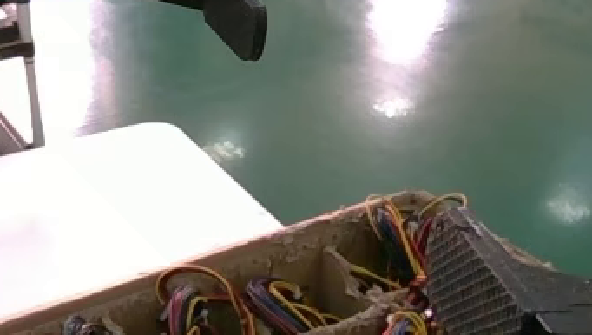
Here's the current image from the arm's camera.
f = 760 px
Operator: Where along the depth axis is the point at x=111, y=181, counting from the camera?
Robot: 44.8 in or so.
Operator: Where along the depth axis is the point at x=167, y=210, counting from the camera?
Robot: 42.6 in or so.
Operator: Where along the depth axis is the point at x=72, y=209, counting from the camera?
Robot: 42.0 in or so.
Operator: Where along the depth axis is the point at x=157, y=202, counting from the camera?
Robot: 43.2 in or so.
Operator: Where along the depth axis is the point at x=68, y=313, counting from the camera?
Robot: 19.7 in or so.
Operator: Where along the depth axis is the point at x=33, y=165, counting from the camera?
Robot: 45.7 in or so.
